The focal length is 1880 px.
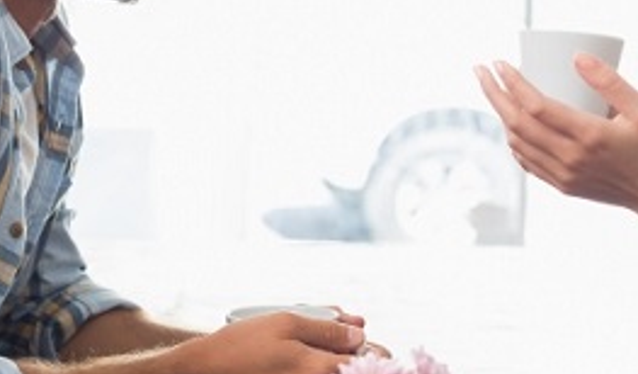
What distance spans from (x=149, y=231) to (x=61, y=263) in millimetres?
3368

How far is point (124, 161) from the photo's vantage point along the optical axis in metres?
5.29

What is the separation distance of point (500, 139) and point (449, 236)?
32 centimetres

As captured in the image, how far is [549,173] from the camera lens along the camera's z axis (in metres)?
1.55

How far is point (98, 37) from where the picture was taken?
5212 millimetres

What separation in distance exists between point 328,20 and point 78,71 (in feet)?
11.2

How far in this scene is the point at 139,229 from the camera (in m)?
5.30

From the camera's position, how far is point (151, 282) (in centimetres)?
233

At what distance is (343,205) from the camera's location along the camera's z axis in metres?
5.42

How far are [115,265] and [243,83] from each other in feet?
9.24

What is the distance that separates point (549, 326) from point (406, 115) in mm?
3297

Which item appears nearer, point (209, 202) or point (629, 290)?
point (629, 290)

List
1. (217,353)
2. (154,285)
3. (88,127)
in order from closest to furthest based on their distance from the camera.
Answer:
(217,353) < (154,285) < (88,127)

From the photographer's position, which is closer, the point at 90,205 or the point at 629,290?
the point at 629,290

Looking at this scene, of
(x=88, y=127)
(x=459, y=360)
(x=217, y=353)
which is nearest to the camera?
(x=217, y=353)

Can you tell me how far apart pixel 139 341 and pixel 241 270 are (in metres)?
0.68

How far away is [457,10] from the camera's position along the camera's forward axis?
530cm

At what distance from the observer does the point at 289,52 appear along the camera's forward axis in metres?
5.28

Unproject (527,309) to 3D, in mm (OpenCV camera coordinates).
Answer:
(247, 145, 2222)

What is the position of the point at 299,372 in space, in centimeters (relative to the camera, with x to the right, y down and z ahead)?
(-1, 14, 147)

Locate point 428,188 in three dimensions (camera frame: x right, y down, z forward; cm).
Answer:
(32, 0, 544)

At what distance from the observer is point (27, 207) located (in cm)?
182

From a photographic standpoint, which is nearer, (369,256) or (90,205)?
(369,256)
